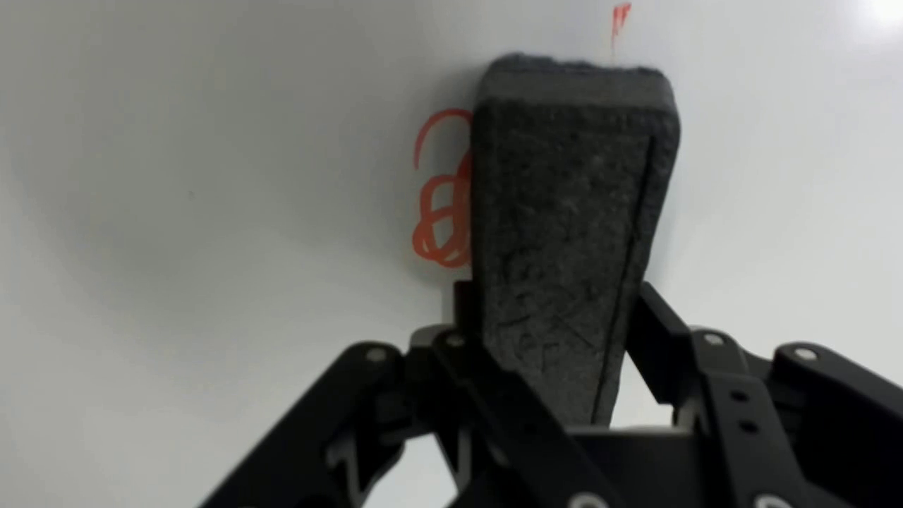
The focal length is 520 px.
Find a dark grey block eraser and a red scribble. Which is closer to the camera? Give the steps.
Dark grey block eraser: at (564, 211), depth ≈ 13.4 cm
Red scribble: at (443, 226), depth ≈ 16.6 cm
Comparison: 13.4 < 16.6
Answer: dark grey block eraser
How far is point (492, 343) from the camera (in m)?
0.154
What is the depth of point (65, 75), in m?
0.148
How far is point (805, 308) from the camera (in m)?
0.172
